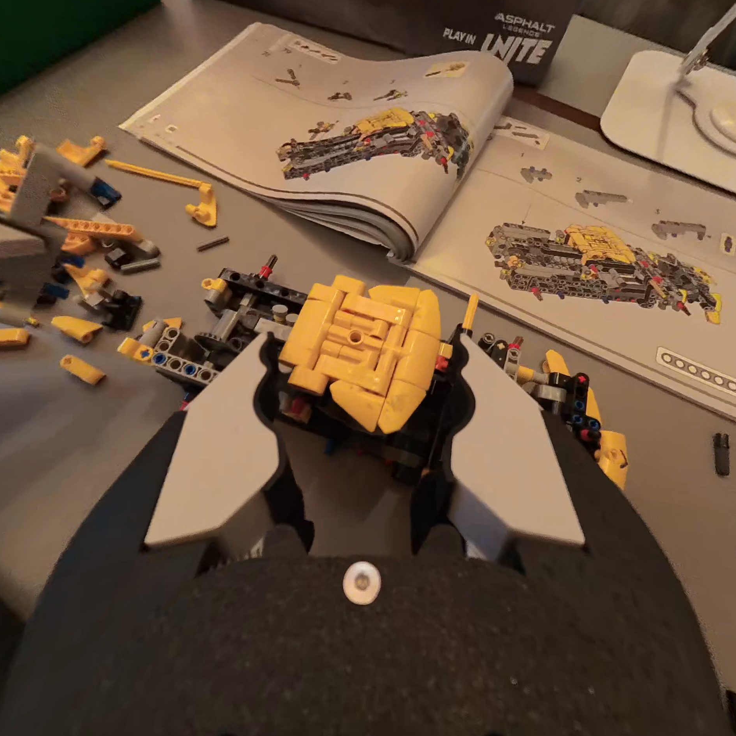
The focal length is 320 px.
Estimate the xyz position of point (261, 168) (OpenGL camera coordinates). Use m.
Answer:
(-0.084, 0.158, -0.249)

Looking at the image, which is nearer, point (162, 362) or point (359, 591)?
point (359, 591)

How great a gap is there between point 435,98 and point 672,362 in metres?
0.248

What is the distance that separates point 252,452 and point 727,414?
0.275 metres

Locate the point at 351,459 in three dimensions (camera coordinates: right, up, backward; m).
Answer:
(-0.010, -0.052, -0.179)

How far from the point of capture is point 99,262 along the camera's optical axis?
21.7 centimetres

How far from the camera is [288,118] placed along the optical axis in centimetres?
27.1

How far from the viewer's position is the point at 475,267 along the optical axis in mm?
223

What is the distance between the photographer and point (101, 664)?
0.147 feet

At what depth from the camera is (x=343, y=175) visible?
0.703 feet

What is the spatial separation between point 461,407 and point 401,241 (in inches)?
5.59

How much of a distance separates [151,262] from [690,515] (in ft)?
1.188

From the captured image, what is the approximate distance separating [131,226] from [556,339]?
292 millimetres

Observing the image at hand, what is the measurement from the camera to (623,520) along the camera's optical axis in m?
0.062

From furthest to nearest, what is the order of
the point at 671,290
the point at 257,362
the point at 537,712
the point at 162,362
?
the point at 671,290 > the point at 162,362 > the point at 257,362 > the point at 537,712

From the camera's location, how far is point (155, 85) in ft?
0.921

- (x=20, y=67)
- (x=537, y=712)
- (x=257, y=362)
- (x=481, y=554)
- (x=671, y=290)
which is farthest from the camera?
(x=20, y=67)

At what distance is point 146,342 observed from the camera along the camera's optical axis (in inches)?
6.18

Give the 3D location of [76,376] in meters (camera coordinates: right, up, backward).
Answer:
(-0.174, -0.005, -0.189)

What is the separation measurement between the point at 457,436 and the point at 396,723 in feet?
0.175

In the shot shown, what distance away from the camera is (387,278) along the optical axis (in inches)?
8.73

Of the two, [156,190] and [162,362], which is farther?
[156,190]

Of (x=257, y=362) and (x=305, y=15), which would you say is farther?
(x=305, y=15)
